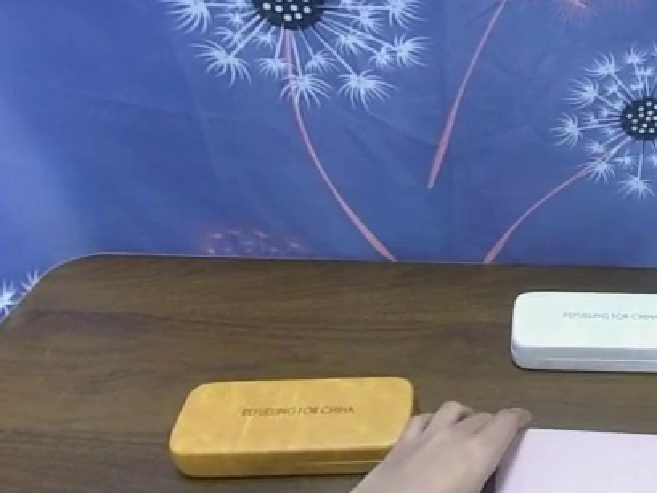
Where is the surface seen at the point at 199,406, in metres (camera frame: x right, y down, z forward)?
(-0.085, 0.123, 0.563)

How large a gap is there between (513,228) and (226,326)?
0.263 meters

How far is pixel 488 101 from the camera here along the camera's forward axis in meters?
0.555

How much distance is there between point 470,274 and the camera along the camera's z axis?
0.691 m

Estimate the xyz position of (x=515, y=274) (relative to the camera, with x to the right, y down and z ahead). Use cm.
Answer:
(17.1, 3.1, 68.4)

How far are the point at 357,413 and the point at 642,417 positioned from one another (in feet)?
0.661

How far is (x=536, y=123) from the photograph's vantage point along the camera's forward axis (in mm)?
557

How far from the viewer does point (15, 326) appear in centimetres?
73.8

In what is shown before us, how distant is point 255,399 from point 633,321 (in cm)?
28.7

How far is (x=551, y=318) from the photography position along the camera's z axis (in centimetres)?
56.8

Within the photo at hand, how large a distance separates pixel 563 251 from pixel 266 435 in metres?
0.311

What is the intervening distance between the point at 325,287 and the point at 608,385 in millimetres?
278

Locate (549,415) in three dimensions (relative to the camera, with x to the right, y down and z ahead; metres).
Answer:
(0.157, 0.137, 0.526)

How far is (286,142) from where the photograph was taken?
0.632 m

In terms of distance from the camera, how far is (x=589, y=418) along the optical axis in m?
0.513

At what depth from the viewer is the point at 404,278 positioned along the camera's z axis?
70.2 centimetres

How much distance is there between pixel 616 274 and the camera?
2.150 ft
